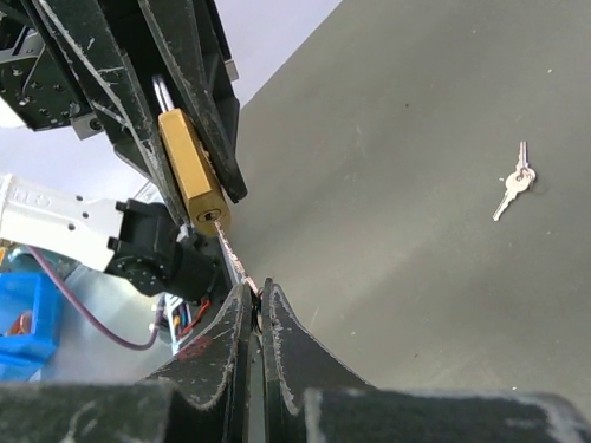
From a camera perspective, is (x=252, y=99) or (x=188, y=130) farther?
(x=252, y=99)

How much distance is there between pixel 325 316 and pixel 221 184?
0.326 metres

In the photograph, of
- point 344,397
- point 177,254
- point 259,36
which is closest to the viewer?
point 344,397

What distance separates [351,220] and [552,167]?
18.8cm

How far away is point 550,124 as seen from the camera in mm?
392

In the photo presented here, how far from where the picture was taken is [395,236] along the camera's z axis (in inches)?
17.49

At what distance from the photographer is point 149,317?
65.7 centimetres

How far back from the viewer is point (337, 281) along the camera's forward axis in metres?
0.466

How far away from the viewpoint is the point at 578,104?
1.257ft

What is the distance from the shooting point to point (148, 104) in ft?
0.499

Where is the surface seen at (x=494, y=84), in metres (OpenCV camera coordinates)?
(0.186, -0.129, 0.444)

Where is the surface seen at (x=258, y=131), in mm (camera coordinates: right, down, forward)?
(-55, -130, 674)

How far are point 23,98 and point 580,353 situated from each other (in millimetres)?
398

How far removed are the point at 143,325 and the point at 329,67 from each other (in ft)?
1.459

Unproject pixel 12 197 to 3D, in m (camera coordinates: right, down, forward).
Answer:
(-0.271, -0.023, 0.428)

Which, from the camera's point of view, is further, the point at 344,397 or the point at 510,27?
the point at 510,27

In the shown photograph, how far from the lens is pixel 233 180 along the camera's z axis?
0.152 metres

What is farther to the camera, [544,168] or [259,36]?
[259,36]

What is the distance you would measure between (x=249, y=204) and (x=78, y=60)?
437 mm

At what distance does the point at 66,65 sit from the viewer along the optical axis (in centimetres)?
19.4

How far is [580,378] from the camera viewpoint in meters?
0.305

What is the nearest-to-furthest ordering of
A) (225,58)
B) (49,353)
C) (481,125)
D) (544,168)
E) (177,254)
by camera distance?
(225,58)
(544,168)
(481,125)
(177,254)
(49,353)

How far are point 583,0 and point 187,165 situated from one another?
44.0cm
